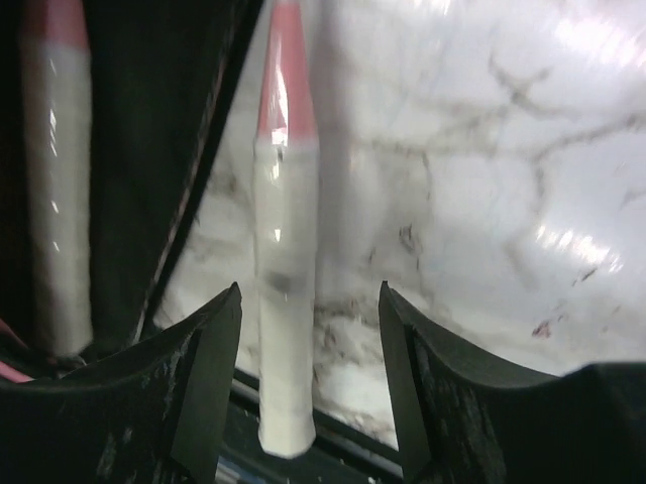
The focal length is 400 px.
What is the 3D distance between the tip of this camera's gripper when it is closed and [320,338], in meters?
0.071

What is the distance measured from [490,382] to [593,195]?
11.6cm

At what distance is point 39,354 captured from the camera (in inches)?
9.08

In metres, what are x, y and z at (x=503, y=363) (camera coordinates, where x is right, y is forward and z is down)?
(0.035, 0.078, 0.024)

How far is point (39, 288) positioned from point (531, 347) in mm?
251

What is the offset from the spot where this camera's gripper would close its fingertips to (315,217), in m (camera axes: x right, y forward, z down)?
(0.002, 0.012, -0.030)

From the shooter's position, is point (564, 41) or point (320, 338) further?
point (320, 338)

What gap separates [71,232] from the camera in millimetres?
203

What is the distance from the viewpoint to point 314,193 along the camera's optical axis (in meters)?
0.154

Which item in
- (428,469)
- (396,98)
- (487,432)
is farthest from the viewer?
(396,98)

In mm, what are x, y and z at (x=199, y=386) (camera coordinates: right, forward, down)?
(-31, 97, 35)

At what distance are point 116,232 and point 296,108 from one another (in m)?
0.136

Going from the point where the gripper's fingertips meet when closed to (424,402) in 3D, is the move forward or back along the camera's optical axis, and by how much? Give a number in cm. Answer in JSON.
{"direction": "back", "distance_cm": 6.7}

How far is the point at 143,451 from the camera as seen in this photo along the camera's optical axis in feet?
0.223

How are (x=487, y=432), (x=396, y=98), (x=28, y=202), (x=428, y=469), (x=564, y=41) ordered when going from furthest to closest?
(x=28, y=202), (x=396, y=98), (x=564, y=41), (x=428, y=469), (x=487, y=432)

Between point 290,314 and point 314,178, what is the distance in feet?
0.198

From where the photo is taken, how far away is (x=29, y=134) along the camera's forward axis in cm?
18.0

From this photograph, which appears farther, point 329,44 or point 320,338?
point 320,338

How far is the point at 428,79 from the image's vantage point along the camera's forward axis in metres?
0.146

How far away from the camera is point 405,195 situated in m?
0.167

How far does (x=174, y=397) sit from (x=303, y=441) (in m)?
0.142

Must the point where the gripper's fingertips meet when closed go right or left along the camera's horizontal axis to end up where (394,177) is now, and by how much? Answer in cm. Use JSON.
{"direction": "right", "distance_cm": 3.5}

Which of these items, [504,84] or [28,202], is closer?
[504,84]

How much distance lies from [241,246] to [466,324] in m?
0.116

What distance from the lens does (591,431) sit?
36 mm

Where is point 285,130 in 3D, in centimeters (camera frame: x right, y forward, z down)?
(-1.4, 14.0, -4.0)

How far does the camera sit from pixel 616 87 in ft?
0.422
